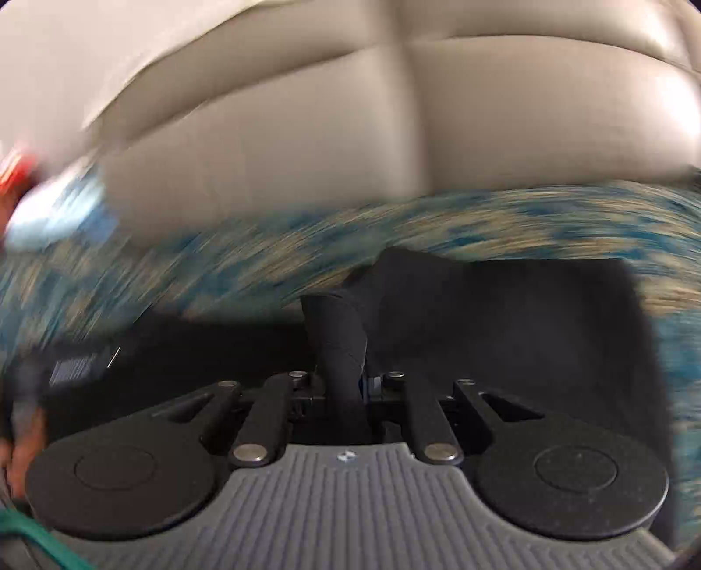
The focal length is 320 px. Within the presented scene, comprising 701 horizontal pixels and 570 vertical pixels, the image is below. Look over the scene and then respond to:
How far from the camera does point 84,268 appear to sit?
0.510 meters

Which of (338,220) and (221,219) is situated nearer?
(338,220)

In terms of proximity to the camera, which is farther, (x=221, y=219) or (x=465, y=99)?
(x=221, y=219)

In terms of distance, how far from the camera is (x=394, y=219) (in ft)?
1.201

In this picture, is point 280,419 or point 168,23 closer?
point 280,419

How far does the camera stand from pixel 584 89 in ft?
1.099

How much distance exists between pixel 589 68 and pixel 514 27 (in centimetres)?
13.6

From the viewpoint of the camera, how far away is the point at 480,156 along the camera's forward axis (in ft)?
1.391

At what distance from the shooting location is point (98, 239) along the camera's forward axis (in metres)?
0.546

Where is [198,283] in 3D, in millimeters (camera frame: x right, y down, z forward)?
(-176, 6, 359)

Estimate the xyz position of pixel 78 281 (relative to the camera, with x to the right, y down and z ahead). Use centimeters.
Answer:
(-53.3, 0.6, 48.6)

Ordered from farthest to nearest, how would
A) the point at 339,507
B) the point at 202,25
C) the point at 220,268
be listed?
the point at 202,25
the point at 220,268
the point at 339,507

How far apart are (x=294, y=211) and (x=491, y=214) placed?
0.935 feet

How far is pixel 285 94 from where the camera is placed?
441 millimetres

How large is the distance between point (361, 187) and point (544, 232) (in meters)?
0.281

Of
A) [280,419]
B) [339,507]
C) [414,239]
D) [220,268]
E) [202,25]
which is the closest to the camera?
[339,507]

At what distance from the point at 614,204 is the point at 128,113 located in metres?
0.836

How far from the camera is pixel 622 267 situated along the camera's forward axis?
0.173m

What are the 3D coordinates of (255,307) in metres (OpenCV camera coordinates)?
(-0.081, 0.025, 0.279)

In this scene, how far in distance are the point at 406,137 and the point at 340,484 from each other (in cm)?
47.5

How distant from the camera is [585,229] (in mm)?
251

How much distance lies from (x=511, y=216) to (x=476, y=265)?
0.353ft

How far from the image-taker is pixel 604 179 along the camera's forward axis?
0.383 metres
